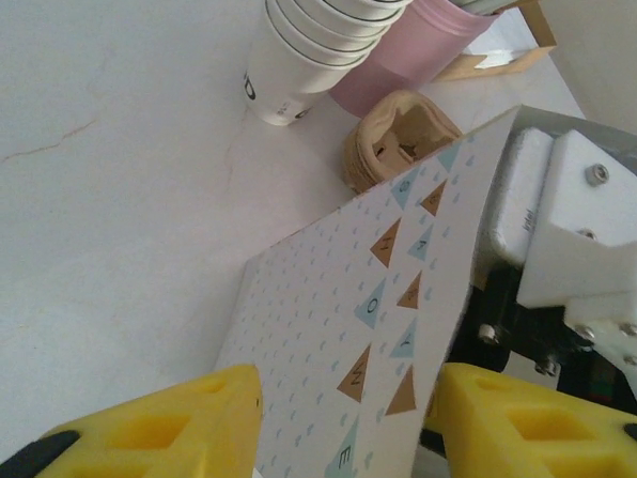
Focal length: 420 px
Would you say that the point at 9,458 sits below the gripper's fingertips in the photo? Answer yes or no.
Yes.
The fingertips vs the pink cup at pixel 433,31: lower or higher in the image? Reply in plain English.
In the image, the fingertips appear lower than the pink cup at pixel 433,31.
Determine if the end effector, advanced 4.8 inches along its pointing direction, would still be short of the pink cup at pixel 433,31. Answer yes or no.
Yes.
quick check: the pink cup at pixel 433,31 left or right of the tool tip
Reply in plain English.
Aligning the TCP with the pink cup at pixel 433,31 requires a shift to the right.
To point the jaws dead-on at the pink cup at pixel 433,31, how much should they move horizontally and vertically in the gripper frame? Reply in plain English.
The alignment correction needed for the pink cup at pixel 433,31 in the tool frame is 2.7 inches right and 2.7 inches up.
